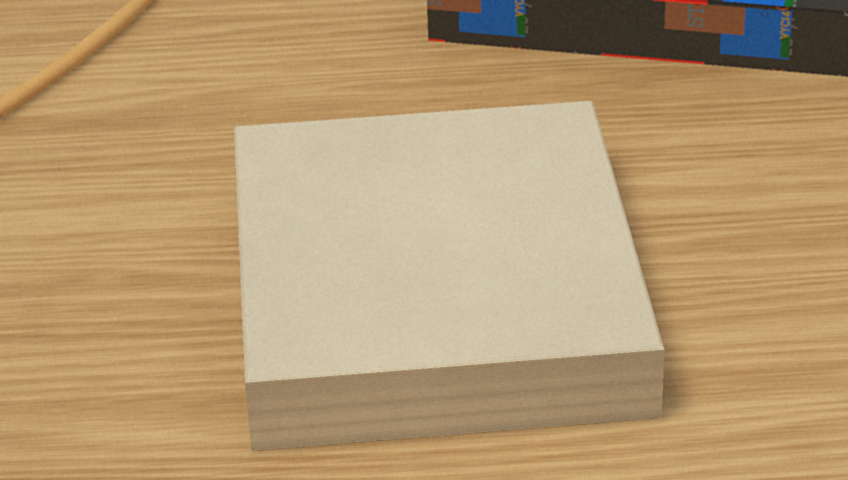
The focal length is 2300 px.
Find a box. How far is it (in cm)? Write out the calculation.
Location: (438, 278)
Edge pixels: (241, 289), (638, 260)
Size in the image = √((638 - 241)² + (289 - 260)²) = 398 px
True size ≈ 9.5 cm
Distance from the camera = focal length × true size / size in the image = 2300 × 9.5 / 398 = 54.9 cm
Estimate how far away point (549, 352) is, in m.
0.524
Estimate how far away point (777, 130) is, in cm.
63.8
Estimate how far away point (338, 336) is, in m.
0.531
